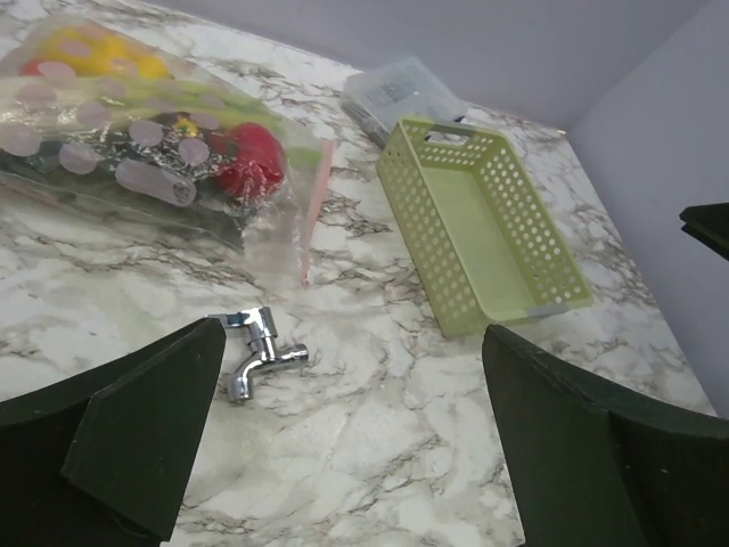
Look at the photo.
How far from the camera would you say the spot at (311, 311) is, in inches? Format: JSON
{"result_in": 18.4}
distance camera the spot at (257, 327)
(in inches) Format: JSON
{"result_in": 15.9}
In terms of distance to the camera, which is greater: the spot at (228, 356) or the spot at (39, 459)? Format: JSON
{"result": "spot at (228, 356)"}
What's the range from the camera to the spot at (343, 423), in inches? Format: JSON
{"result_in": 16.7}
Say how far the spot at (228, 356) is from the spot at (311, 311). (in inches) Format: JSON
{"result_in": 3.9}
